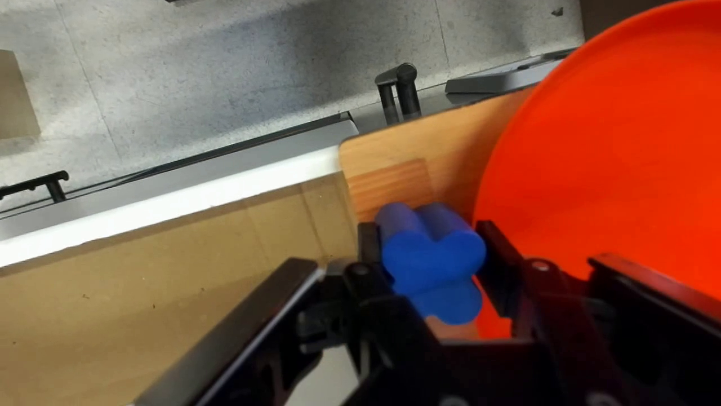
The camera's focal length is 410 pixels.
Q: Looking at this photo, what's the depth of the point at (625, 55)? Report lengths in centimeters. Answer in JSON.
A: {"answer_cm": 17.6}
Q: Tell which is farther away: the point at (679, 29) or the point at (531, 24). Answer in JSON.
A: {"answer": "point at (531, 24)"}
Q: Could you tell me how far apart the point at (531, 24) and the point at (625, 55) really are? Report lengths in centimeters. Answer in JSON.
A: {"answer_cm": 66.5}
Q: Estimate the distance between the camera and the point at (143, 341). Report lengths in centimeters. Answer in JSON.
A: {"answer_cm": 31.9}
Q: Who's closer to the camera, the point at (612, 318) or the point at (357, 193)? Answer in JSON.
A: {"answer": "point at (612, 318)"}
Q: How far are the point at (511, 228) and the point at (357, 193) from each other? Report lengths in centimeters. Answer in JSON.
A: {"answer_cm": 7.4}
Q: Quick check: how far is the point at (143, 341) from the point at (679, 29)? Report lengths in centimeters. Answer in JSON.
A: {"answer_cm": 37.8}
